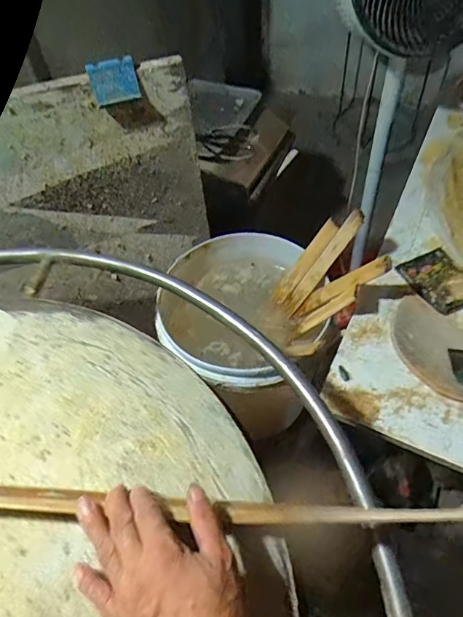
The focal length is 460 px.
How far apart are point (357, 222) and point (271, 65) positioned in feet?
6.472

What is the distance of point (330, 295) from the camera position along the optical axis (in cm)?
73.4

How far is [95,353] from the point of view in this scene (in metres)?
0.491

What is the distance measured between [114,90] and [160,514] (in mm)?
594

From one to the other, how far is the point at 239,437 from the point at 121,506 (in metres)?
0.122

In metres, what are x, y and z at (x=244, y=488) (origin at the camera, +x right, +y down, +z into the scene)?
(0.011, 0.157, 0.405)

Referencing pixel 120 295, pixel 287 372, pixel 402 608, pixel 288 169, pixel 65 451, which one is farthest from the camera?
pixel 288 169

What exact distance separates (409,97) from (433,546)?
1865 millimetres

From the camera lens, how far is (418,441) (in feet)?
1.941

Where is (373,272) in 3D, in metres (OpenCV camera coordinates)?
(0.207, -0.053, 0.677)

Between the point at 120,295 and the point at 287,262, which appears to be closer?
the point at 287,262

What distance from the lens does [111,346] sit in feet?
1.623

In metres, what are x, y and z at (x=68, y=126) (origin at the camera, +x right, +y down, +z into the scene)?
(-0.245, -0.275, 0.699)

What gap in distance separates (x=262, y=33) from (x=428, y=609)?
93.24 inches

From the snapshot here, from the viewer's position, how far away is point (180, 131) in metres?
0.756

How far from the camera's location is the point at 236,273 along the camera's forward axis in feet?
2.874

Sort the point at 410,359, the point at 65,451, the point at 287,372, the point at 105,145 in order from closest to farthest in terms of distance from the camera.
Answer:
the point at 65,451 → the point at 287,372 → the point at 410,359 → the point at 105,145

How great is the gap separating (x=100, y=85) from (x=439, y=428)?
66.8 centimetres

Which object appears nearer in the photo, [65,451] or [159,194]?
[65,451]

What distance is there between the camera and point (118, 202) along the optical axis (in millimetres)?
820

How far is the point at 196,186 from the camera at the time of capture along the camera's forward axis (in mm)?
845

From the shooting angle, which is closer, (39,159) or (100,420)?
(100,420)

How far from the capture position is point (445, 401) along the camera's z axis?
2.048ft
